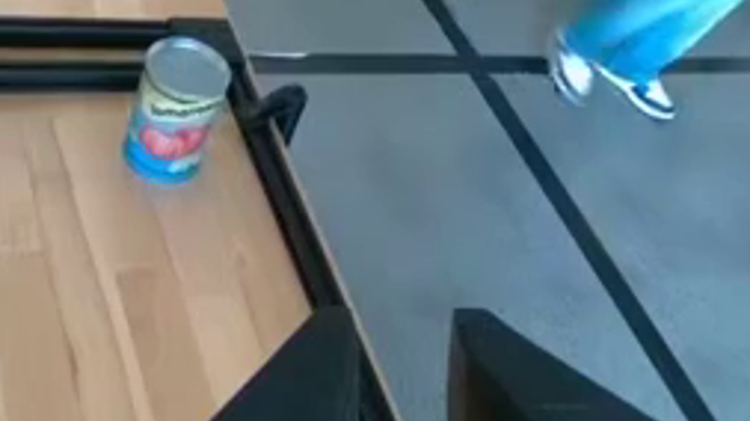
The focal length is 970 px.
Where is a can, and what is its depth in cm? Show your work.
Position in the image: (185, 69)
Endpoints: (160, 178), (194, 40)
Size in pixels = sqrt((194 - 160)^2 + (178 - 40)^2) = 142 px
Actual size ≈ 11.5 cm
Depth = focal length * actual size / size in pixels = 970 * 11.5 / 142 = 78.6 cm
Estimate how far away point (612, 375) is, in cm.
199.9
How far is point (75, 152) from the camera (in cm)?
79.0
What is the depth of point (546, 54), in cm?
274.0
